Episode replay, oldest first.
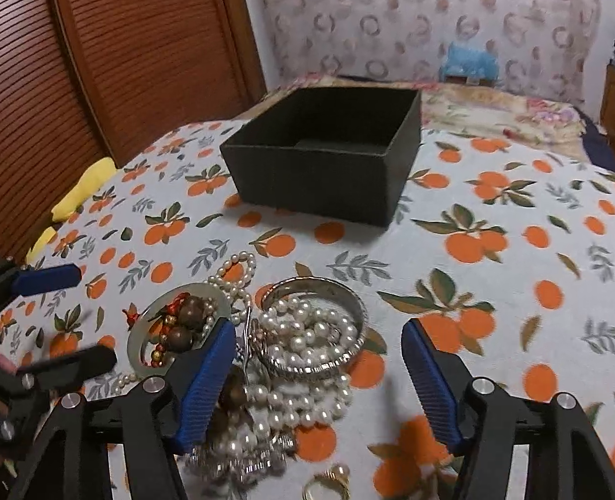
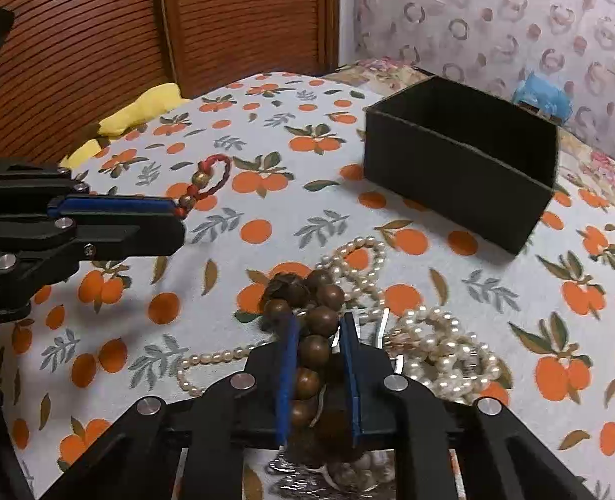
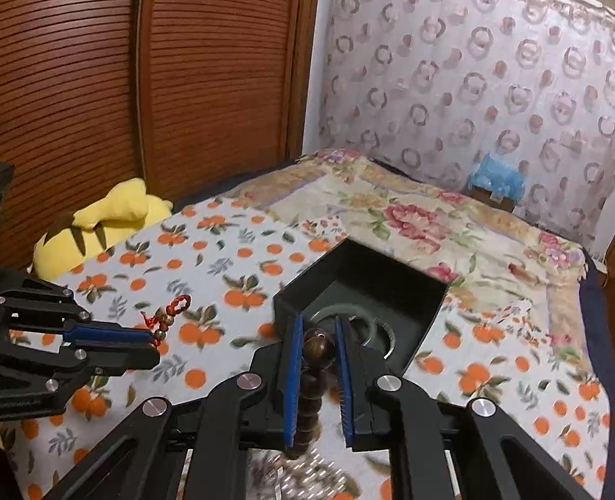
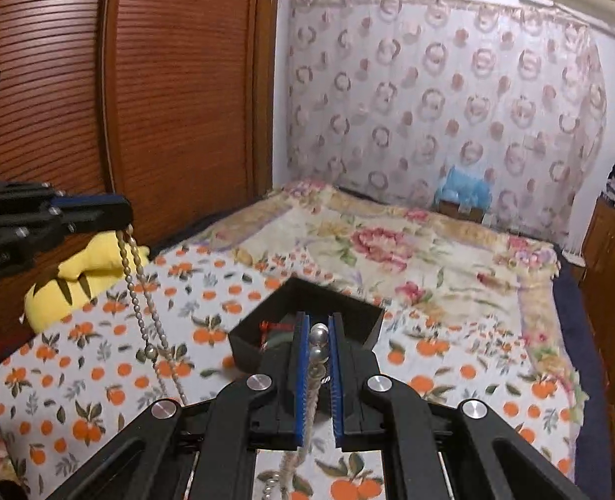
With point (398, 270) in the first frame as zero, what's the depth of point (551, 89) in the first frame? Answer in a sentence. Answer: Along the depth axis, point (551, 89) in the first frame lies beyond point (398, 270) in the first frame by 42.5 in.
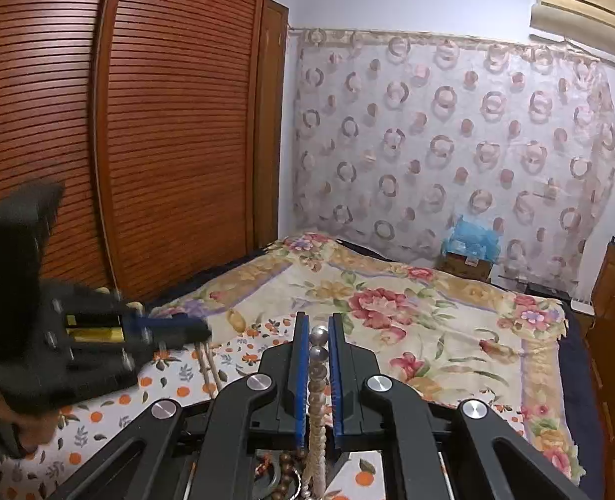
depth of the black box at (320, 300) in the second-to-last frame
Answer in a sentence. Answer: The distance between the camera and the black box at (320, 300) in the second-to-last frame comes out to 15.1 in.
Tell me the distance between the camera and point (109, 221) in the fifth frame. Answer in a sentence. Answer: The distance between the camera and point (109, 221) in the fifth frame comes out to 32.1 in.
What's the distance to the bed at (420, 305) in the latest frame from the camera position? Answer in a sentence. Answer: The distance between the lens and the bed at (420, 305) in the latest frame is 44.5 in.
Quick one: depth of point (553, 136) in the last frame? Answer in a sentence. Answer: Measured from the camera, point (553, 136) in the last frame is 51.7 in away.
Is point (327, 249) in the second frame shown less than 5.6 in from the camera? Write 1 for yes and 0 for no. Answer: 0
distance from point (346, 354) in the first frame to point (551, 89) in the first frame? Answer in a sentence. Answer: From point (346, 354) in the first frame to point (551, 89) in the first frame it is 84.8 in.
